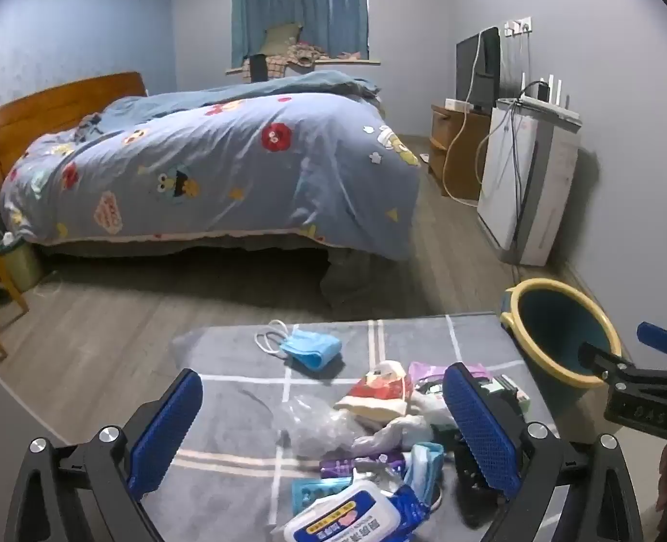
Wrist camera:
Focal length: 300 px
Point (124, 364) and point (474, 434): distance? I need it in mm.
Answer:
about 840 mm
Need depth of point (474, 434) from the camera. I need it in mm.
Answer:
about 80 mm
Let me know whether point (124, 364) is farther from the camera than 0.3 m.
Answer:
yes
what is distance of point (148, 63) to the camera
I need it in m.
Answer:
about 2.048 m
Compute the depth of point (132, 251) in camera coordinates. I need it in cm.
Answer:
about 90.8 cm
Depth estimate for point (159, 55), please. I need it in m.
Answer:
about 2.173 m
